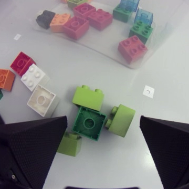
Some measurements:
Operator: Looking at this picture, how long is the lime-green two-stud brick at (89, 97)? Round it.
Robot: Approximately 3 centimetres.
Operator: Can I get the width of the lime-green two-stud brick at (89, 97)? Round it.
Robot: Approximately 2 centimetres.
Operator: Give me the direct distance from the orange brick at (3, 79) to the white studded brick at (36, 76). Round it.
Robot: Approximately 7 centimetres.
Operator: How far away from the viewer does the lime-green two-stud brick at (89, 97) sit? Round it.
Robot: Approximately 13 centimetres.
